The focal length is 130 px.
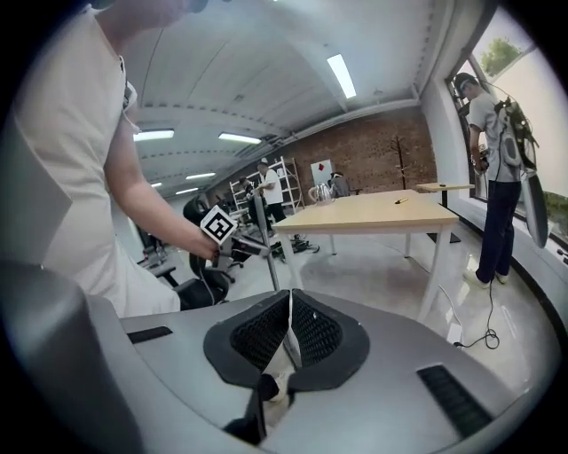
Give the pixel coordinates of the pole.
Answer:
(267, 244)

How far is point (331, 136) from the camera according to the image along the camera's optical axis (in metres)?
2.67

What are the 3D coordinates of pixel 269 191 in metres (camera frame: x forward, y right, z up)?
(2.093, -0.305, 0.573)

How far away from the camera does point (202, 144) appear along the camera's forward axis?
2.54 meters

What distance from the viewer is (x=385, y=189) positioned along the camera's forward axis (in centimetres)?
241.5

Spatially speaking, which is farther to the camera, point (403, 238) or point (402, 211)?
point (403, 238)

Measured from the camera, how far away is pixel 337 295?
0.97 m

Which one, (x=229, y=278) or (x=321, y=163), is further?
(x=321, y=163)

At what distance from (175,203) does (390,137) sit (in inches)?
264.66

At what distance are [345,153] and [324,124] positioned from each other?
31.57 inches

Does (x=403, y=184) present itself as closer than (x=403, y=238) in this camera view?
No

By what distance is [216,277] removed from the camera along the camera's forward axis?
2.561ft

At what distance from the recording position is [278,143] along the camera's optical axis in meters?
3.20

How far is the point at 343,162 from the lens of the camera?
273.5 centimetres

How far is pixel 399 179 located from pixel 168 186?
22.278 ft

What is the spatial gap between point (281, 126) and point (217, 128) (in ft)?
4.75

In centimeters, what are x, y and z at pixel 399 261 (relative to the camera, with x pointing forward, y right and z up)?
(108.7, 109.6, -33.7)

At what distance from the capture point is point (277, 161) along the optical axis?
3.26m
